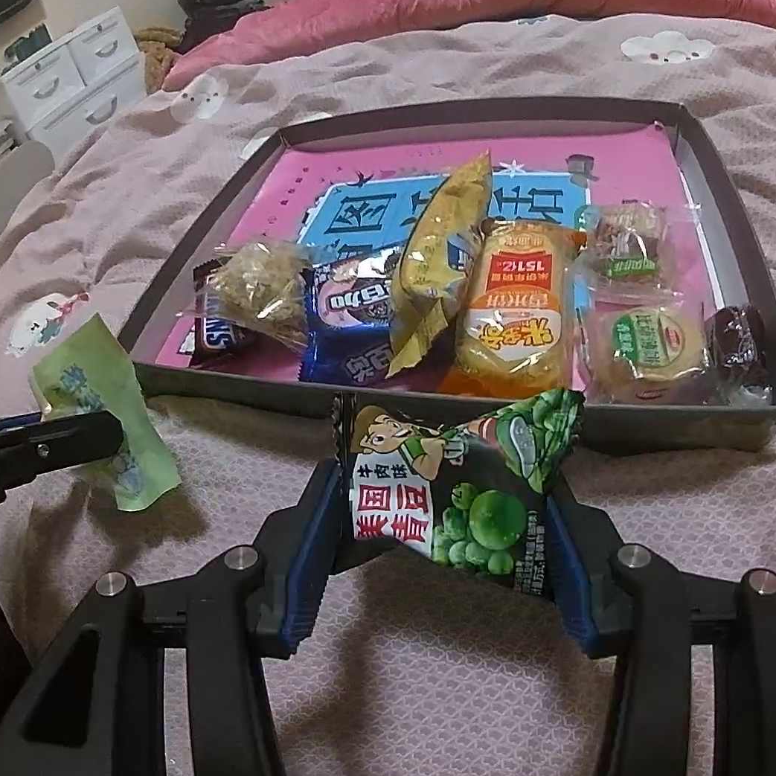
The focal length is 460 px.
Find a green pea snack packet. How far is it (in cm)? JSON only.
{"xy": [460, 486], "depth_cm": 9.8}
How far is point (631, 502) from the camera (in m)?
0.14
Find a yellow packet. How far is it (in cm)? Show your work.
Position in the image: (445, 263)
Opposite edges: (403, 253), (470, 276)
Size in the image = √((470 − 403)² + (276 − 253)²) = 71 px
Real size ≈ 2.5 cm
Depth = focal length × real size ÷ size in the image = 460 × 2.5 ÷ 71 = 16.2 cm
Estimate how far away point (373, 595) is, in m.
0.14
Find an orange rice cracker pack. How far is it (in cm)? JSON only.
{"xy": [512, 315], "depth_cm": 16.2}
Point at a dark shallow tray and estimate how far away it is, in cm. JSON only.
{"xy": [705, 426], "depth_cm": 12.6}
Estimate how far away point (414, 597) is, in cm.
13.4
